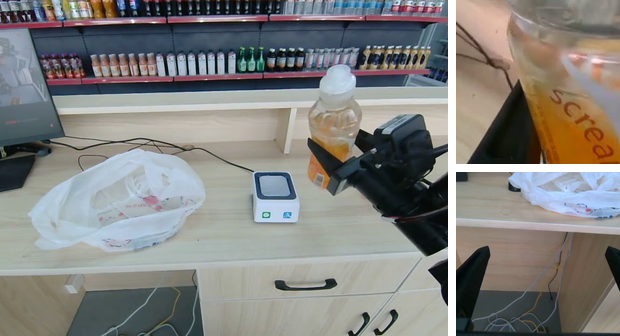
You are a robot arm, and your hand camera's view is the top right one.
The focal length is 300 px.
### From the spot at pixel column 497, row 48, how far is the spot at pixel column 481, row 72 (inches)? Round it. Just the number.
4

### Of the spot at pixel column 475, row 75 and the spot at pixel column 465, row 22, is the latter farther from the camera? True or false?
True

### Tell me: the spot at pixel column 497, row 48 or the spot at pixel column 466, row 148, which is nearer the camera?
spot at pixel column 466, row 148

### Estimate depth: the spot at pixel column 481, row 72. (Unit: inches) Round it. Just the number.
23

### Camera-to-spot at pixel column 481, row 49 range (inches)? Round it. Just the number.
26

